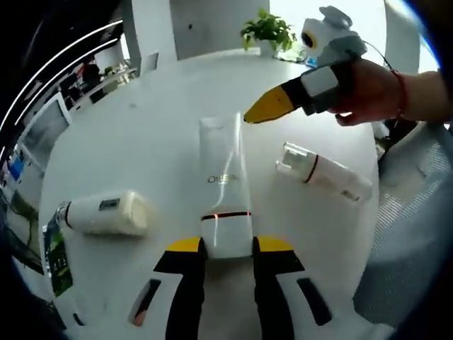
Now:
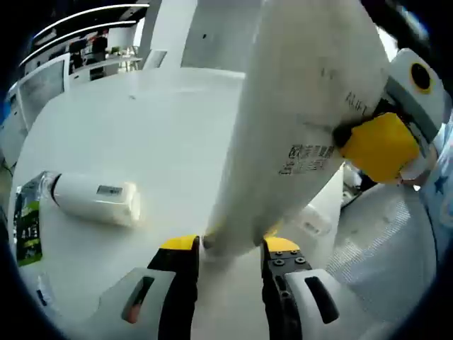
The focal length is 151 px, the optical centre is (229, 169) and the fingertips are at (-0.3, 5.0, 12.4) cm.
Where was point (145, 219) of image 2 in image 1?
[154, 224]
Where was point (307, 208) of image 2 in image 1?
[341, 172]
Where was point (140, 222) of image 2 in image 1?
[149, 228]
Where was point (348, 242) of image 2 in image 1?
[388, 198]
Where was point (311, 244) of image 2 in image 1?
[353, 213]
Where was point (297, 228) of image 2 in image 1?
[335, 198]
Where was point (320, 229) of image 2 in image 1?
[360, 195]
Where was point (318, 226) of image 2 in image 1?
[357, 192]
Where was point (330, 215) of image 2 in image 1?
[368, 177]
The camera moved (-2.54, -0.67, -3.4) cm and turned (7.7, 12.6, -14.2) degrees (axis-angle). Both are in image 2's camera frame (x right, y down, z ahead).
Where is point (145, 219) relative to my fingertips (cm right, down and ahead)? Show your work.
In image 1: (154, 224)
Lens distortion: noticeable, but triangulation still works here
Without the rotation = (154, 224) rotated by (-7.7, -12.6, 14.2) degrees = (83, 230)
Disparity in x = 83 - 145 = -62 px
Pixels from centre = 83 - 229 = -146 px
Depth = (focal length * move right - pixels from centre * move ahead) / disparity = (151 * (-2.54) - (-146) * (-3.4)) / (-62) = (-383.54 - 496.4) / (-62) = -879.94 / (-62) = 14.2 cm
Right of the camera: about -9.3 cm
Down from the camera: about 5.6 cm
From the fingertips = (right, down, depth) - fingertips = (-9.3, 5.6, 14.2) - (-0.3, 5.0, 12.4) = (-9.0, 0.6, 1.8) cm
Is that point where the fingertips would close? no
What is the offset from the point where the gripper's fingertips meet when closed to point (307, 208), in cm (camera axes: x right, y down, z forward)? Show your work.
In image 1: (341, 172)
Lens distortion: too large to triangulate
Estimated depth: about 18.2 cm
Right of the camera: about 10.8 cm
Down from the camera: about 5.3 cm
From the fingertips = (right, down, depth) - fingertips = (10.8, 5.3, 18.2) - (-0.3, 5.0, 12.4) = (11.1, 0.3, 5.8) cm
Is that point where the fingertips would close? no
